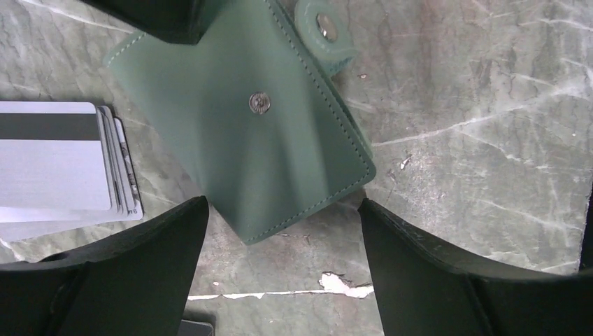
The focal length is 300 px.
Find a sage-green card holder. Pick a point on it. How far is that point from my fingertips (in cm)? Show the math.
Where the fingertips would meet: at (283, 205), depth ≈ 14.9 cm
Sage-green card holder: at (238, 99), depth ≈ 12.3 cm
Forward = object depth - fingertip depth = 12.3 - 14.9 = -2.6 cm
Right of the fingertips ≈ -1.7 cm
Down from the fingertips ≈ -4.6 cm
Distance = √(forward² + right² + down²) = √((-2.6)² + (-1.7)² + (-4.6)²) = 5.6 cm
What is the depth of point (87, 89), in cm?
14.5
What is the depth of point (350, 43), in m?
0.128
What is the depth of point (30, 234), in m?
0.167
